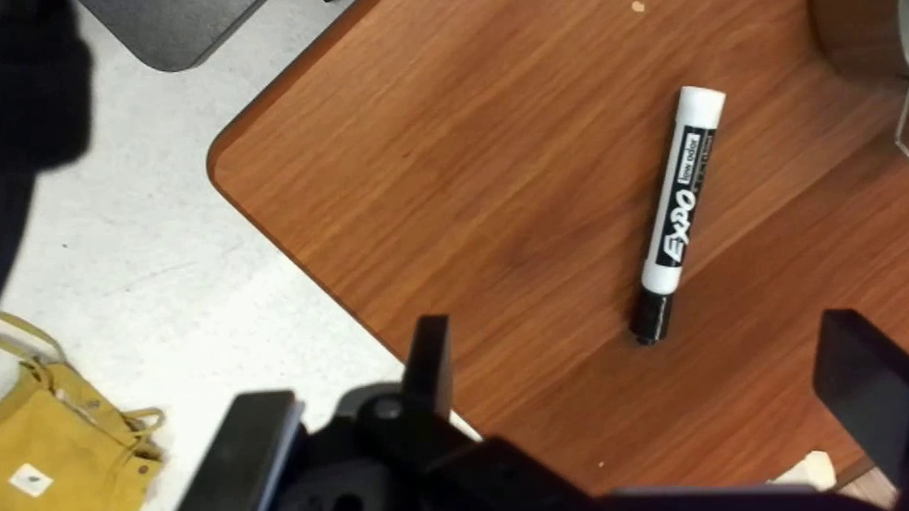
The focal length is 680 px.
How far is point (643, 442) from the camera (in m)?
0.36
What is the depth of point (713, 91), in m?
0.30
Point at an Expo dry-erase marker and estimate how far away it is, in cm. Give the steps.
Position in the image: (681, 177)
Edge pixels: (640, 343), (704, 88)
Size in the image = sqrt((704 - 640)^2 + (343 - 88)^2) = 263 px
True size ≈ 12.4 cm
Depth = focal length * true size / size in the image = 680 * 12.4 / 263 = 32.1 cm
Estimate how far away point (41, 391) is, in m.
1.08
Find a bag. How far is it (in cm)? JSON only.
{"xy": [67, 442], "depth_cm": 110.4}
